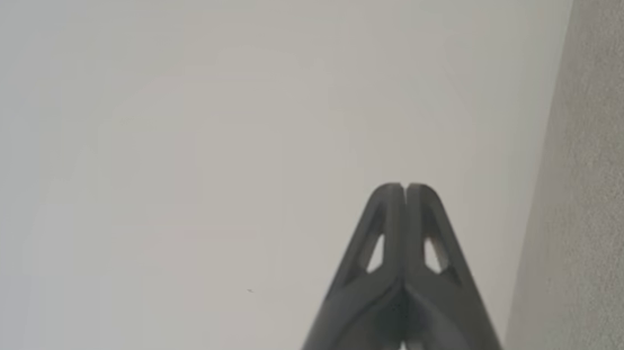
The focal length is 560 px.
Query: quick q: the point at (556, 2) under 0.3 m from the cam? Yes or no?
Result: no
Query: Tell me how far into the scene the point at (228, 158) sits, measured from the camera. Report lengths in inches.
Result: 24.5 in
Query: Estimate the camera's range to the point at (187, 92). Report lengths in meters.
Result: 0.590 m
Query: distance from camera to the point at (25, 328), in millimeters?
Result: 741 mm
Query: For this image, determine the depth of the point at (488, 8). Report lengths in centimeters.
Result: 53.3 cm
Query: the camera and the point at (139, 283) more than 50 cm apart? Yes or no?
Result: yes
